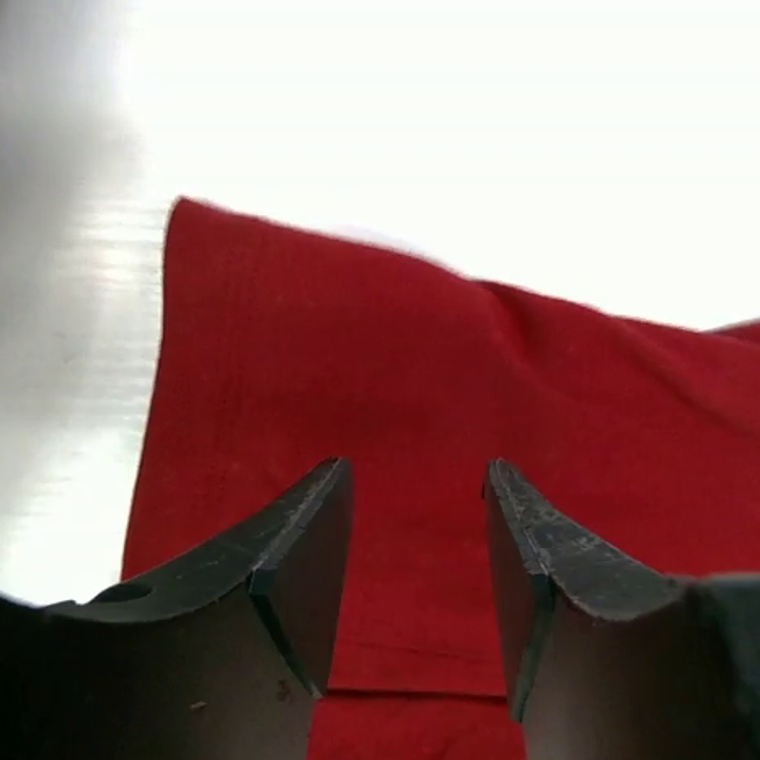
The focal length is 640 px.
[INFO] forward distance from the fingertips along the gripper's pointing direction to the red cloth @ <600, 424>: 1.5 in
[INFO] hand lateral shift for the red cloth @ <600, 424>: 2.2 in to the right
